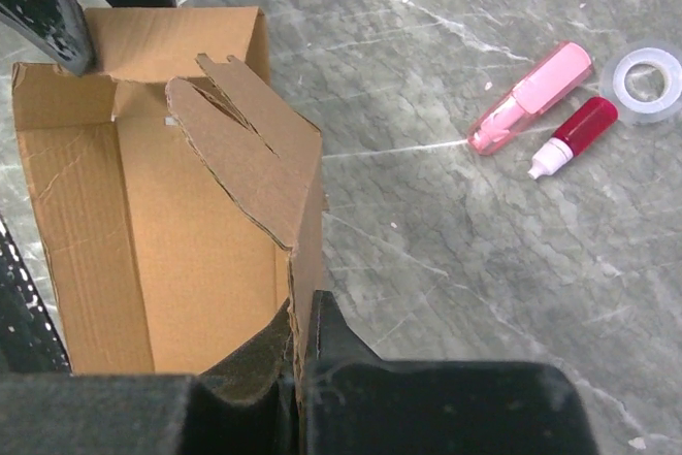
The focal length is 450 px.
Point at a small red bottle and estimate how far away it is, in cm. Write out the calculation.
Location: (594, 118)
Edge pixels: (531, 176), (610, 102)
Size in pixels = √((610 - 531)² + (176 - 102)²) = 108 px
True size ≈ 6.1 cm
Distance from the camera = focal length × true size / size in pixels = 450 × 6.1 / 108 = 25.4 cm
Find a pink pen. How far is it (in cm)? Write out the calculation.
Location: (561, 71)
Edge pixels: (474, 148), (584, 51)
Size in pixels = √((584 - 474)² + (148 - 51)²) = 147 px
True size ≈ 8.6 cm
Distance from the camera = focal length × true size / size in pixels = 450 × 8.6 / 147 = 26.3 cm
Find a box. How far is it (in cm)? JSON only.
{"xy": [172, 162], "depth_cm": 24.4}
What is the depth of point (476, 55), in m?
0.29
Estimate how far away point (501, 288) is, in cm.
28.5
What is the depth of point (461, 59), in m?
0.29
